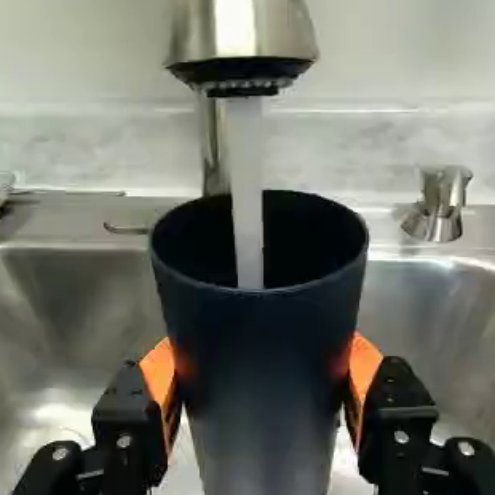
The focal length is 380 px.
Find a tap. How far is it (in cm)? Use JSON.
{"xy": [433, 216], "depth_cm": 33.7}
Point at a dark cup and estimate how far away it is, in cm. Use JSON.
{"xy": [261, 355], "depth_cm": 10.9}
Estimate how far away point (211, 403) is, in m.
0.128
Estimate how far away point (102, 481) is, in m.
0.110
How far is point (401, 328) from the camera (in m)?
0.346
